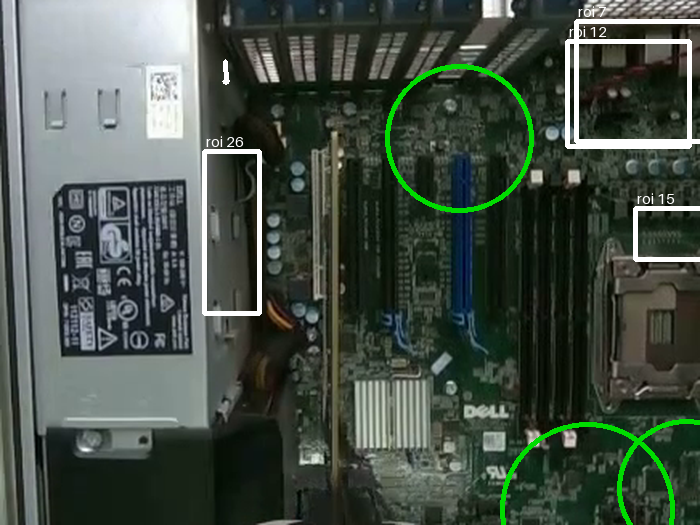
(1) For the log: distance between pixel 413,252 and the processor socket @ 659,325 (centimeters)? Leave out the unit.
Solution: 14.8
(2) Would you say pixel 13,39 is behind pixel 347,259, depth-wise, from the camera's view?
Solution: No
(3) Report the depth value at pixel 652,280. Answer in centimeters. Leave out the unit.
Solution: 37.8
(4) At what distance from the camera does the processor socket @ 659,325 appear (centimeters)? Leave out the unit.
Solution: 38.3
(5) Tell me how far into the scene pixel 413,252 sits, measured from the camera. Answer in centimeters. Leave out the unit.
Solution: 37.8
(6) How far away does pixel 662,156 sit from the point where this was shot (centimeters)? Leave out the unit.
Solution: 38.1
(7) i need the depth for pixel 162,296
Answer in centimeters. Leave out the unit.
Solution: 22.8
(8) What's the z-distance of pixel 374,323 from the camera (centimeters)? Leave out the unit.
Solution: 37.9
